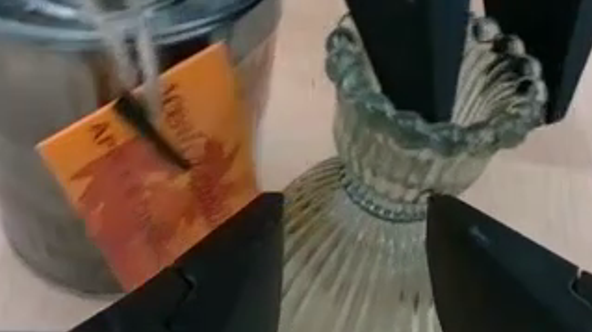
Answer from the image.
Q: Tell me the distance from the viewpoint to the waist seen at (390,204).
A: Approximately 123 mm.
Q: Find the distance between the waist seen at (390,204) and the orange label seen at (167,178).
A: roughly 46 mm
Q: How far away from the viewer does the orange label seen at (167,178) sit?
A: 104 mm or so.
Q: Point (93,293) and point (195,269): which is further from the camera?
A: The more distant is point (93,293).
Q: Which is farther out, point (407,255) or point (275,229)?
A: Point (407,255) is further.
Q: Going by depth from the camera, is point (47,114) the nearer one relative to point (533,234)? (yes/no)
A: Yes.
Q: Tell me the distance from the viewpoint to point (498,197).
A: The camera is 209 mm from point (498,197).
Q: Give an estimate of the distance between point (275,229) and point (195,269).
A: Roughly 20 mm in a straight line.
